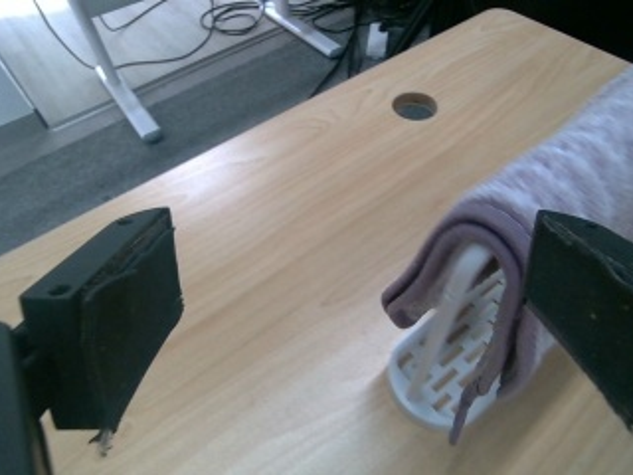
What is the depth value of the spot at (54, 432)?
28.4 cm
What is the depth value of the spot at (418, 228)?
36.9 cm
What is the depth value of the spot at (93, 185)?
129.8 cm
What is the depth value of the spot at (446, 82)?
49.1 cm
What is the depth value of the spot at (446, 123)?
44.8 cm
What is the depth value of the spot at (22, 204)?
126.1 cm
